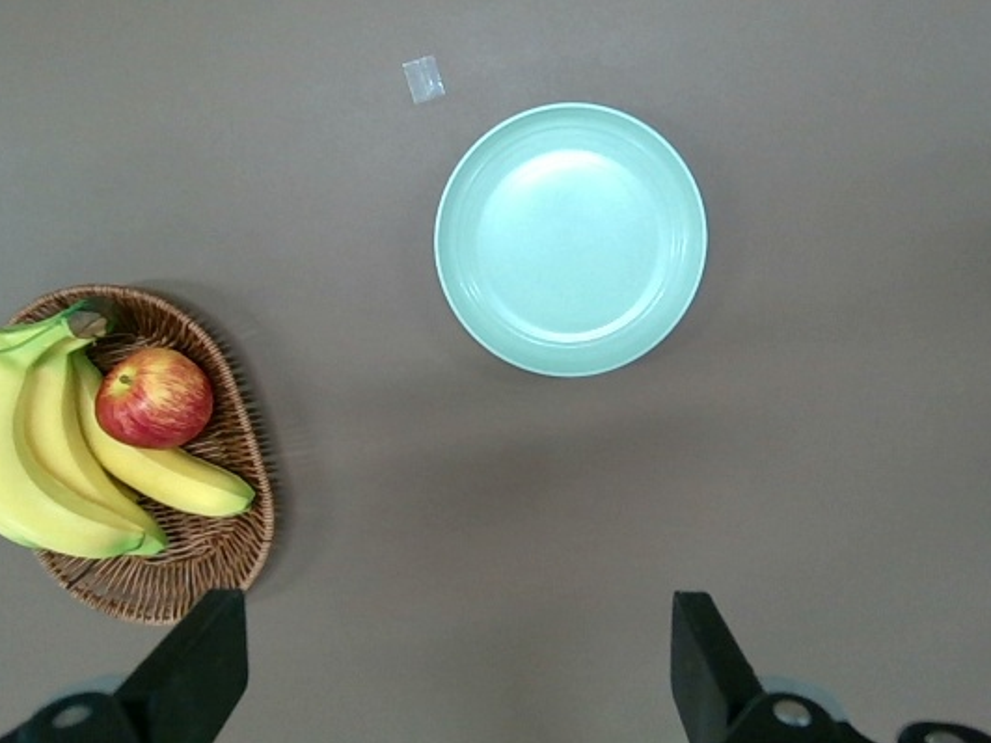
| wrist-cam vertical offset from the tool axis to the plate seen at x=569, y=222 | 4.4 in up |
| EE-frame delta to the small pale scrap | 2.0 in left, 8.5 in up, 15.0 in forward |
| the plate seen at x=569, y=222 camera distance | 21.2 in |
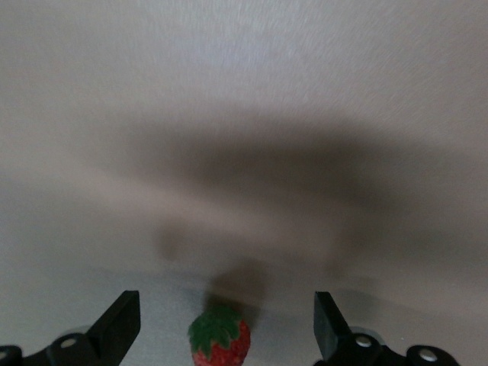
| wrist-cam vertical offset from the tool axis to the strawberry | 0.3 in down |
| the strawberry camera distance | 5.5 in |
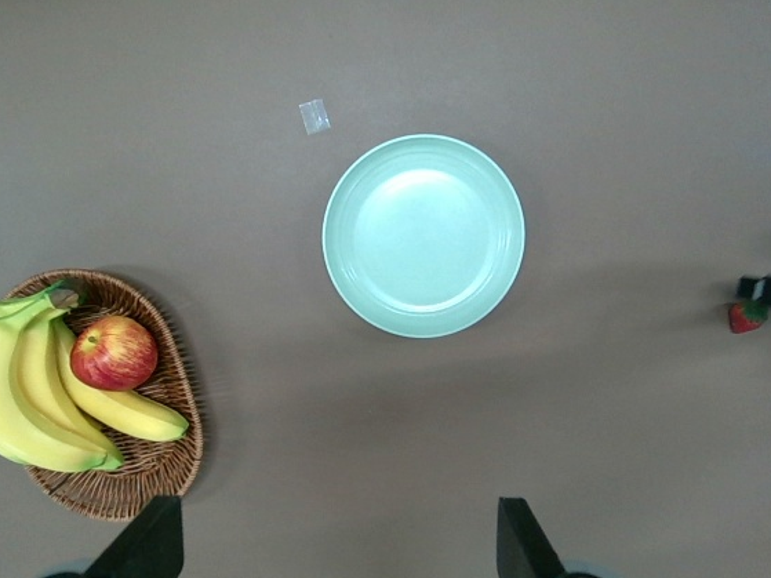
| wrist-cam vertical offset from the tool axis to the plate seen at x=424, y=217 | 4.7 in up |
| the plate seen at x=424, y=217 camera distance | 21.1 in |
